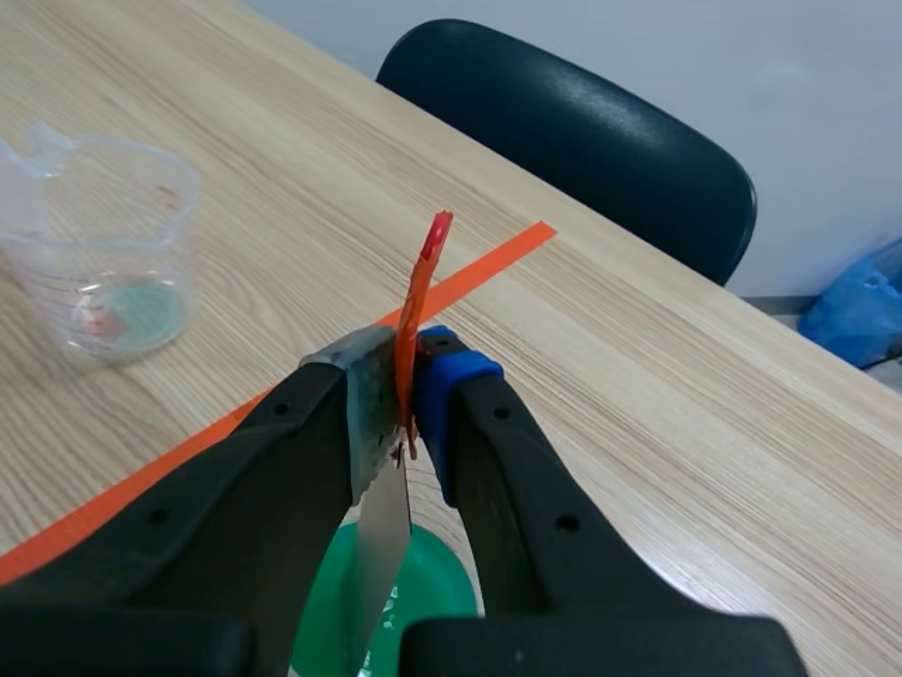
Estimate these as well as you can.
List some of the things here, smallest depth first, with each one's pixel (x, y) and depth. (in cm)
- orange tape strip: [55, 539], 23.2 cm
- clear plastic measuring cup: [95, 230], 30.7 cm
- dark green chair: [588, 137], 55.5 cm
- blue plastic bag: [857, 318], 155.8 cm

